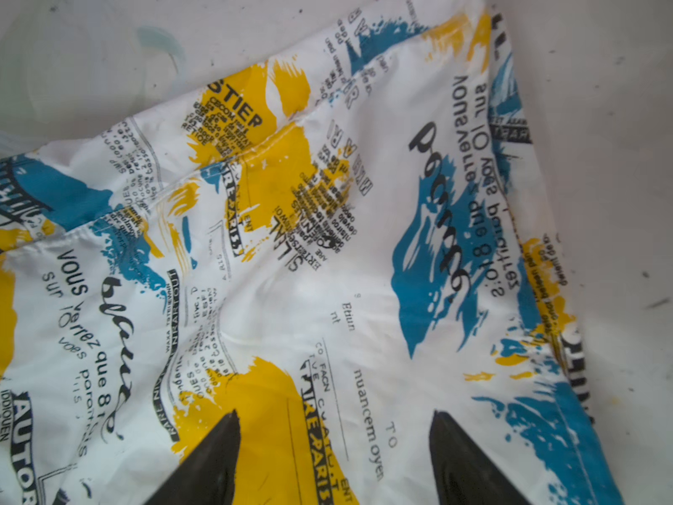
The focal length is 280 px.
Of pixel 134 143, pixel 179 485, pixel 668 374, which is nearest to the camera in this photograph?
pixel 179 485

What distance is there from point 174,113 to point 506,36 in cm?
20.8

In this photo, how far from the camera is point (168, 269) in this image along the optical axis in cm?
20.1

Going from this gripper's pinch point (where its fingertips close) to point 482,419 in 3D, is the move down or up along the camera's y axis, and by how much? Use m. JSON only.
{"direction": "down", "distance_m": 0.030}

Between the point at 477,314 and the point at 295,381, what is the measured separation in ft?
0.38

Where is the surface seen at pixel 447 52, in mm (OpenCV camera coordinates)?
(60, -101, 159)

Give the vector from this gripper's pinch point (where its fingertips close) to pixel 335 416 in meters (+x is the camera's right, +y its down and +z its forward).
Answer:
(0.000, 0.039, 0.077)

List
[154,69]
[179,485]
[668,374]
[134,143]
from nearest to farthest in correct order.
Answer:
1. [179,485]
2. [668,374]
3. [134,143]
4. [154,69]

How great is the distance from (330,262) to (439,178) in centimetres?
7.7

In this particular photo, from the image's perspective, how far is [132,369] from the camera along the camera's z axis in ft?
0.66

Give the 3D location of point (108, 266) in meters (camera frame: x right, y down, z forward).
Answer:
(-0.170, 0.010, 0.210)

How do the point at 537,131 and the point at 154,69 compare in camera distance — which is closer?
the point at 537,131

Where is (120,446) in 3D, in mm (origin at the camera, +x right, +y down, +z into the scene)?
(-142, 119, 179)

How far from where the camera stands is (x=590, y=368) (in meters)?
0.14

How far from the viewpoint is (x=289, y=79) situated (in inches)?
7.24

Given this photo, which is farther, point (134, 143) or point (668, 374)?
point (134, 143)

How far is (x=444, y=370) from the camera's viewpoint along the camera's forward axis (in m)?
0.16

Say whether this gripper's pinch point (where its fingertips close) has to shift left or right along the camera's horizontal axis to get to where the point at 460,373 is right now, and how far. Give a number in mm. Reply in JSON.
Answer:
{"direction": "right", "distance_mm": 71}

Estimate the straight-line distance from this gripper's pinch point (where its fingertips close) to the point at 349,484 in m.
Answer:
0.10

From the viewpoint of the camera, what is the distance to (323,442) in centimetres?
16.8

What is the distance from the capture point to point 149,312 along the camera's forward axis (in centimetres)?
20.3

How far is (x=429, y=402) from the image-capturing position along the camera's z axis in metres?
0.16

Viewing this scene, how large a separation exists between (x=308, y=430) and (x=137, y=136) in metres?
0.22

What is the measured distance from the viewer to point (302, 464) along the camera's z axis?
0.17 m

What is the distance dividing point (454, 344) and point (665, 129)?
0.14 metres

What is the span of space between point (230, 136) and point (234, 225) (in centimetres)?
5.6

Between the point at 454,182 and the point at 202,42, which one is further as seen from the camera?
the point at 202,42
